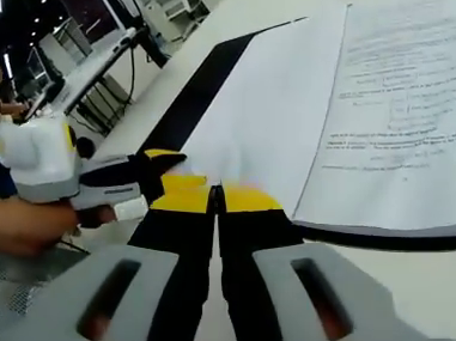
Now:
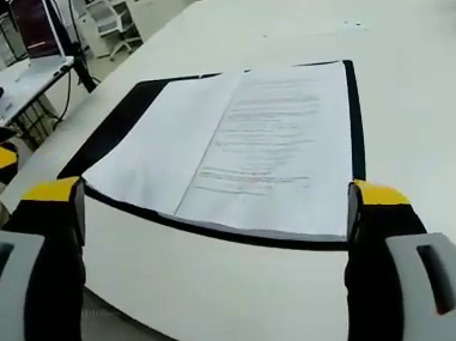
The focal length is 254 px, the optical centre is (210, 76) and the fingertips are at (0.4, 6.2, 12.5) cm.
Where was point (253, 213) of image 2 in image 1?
[424, 200]
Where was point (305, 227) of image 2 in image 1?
out of view
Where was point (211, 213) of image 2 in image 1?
[357, 209]
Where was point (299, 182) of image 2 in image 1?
out of view
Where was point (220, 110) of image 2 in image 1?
[335, 52]
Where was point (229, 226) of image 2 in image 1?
[390, 228]
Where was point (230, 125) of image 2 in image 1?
[354, 68]
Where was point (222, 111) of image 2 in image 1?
[337, 53]
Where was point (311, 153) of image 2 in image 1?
out of view
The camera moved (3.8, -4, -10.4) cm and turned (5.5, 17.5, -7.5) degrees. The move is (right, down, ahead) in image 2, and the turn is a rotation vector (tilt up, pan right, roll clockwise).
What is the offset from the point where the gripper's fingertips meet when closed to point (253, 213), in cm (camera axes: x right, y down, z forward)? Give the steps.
In image 1: (424, 200)
Lens distortion: too large to triangulate
Depth by eye ≈ 22.2 cm
Right of the camera ≈ 4.2 cm
Down from the camera ≈ 13.5 cm
Offset = (right, down, depth) - fingertips = (4.2, 13.5, 22.2) - (0.4, 6.2, 12.5) = (3.8, 7.3, 9.7) cm
Would closing now pinch that exact spot? no
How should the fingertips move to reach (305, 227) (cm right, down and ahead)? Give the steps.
In image 1: out of view, so can't triangulate
Depth by eye ≈ 18.7 cm
Right of the camera ≈ 8.5 cm
Down from the camera ≈ 13.5 cm
Offset = (right, down, depth) - fingertips = (8.5, 13.5, 18.7) - (0.4, 6.2, 12.5) = (8.1, 7.3, 6.2) cm
Would closing now pinch that exact spot? no
